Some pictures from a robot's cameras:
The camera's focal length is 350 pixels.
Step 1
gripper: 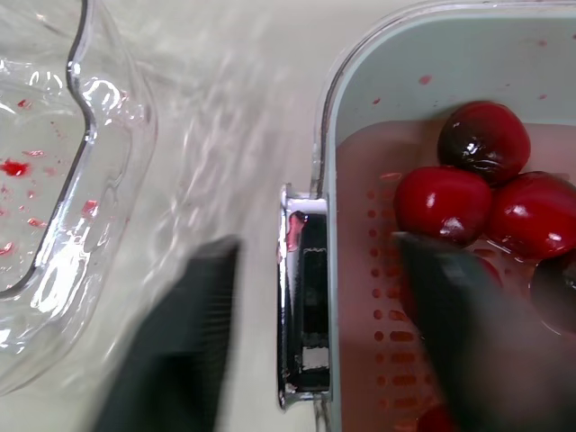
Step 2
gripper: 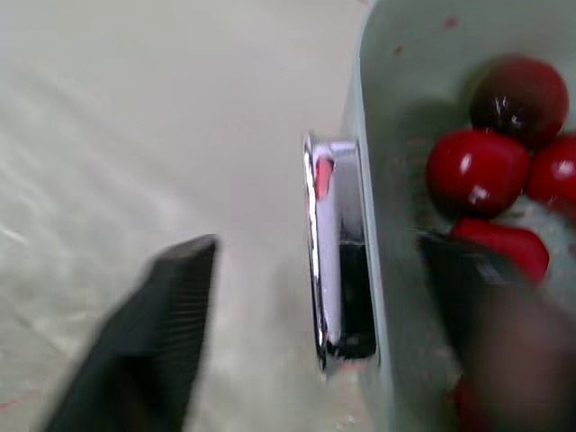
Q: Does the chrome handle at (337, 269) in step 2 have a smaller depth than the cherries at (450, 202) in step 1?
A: yes
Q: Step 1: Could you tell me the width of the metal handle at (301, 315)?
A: approximately 0.012 meters
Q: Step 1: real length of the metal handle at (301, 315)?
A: approximately 0.047 meters
